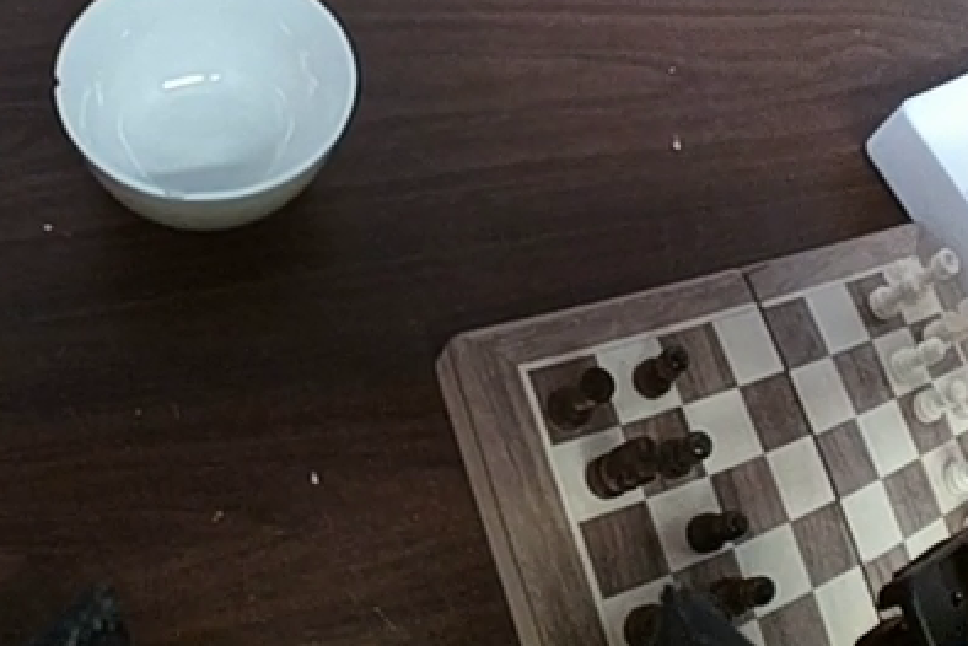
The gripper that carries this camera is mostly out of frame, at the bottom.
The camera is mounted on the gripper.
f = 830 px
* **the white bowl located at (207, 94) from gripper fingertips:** 29.1cm
